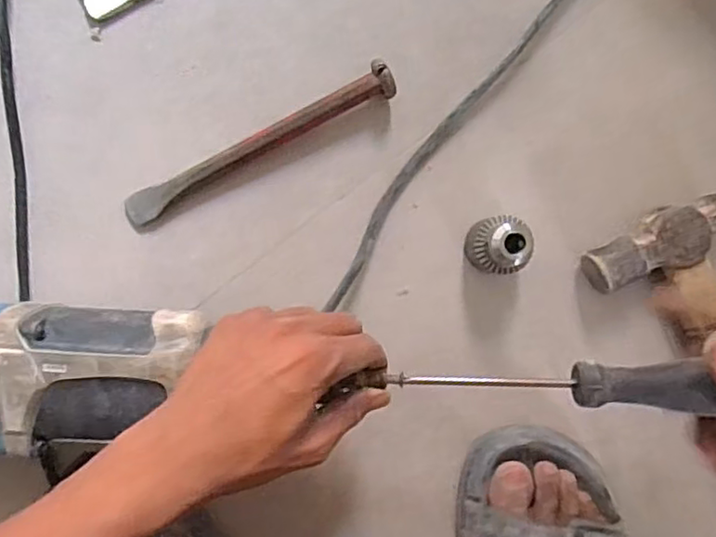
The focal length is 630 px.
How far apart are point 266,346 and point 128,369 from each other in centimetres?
9.0

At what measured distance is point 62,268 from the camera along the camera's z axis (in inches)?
17.04

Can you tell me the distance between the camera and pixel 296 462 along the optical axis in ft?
1.046

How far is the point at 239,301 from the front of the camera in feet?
1.445

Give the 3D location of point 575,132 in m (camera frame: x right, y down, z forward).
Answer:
(0.156, -0.098, 0.463)

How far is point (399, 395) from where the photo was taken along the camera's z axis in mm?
457

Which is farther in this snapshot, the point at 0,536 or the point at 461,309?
the point at 461,309

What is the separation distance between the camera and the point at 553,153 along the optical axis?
0.464 meters

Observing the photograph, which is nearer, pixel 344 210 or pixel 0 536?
pixel 0 536

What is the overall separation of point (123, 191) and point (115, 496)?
23.2cm

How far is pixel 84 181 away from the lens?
434 mm

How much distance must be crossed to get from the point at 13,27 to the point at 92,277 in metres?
0.181

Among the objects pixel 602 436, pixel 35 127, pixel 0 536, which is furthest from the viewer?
pixel 602 436

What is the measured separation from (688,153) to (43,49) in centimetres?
46.6

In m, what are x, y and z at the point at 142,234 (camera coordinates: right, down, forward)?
(-0.153, -0.024, 0.437)

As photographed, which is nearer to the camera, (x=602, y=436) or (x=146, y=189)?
(x=146, y=189)

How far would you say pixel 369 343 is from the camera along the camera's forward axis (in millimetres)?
339

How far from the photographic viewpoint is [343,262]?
1.469 ft

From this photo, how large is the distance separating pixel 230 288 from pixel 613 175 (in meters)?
0.289

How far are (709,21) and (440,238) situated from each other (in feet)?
0.805

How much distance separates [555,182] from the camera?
0.467 metres

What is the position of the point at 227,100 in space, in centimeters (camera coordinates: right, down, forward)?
(-9.4, -12.0, 44.5)

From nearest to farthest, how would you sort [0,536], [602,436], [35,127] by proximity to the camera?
[0,536] → [35,127] → [602,436]
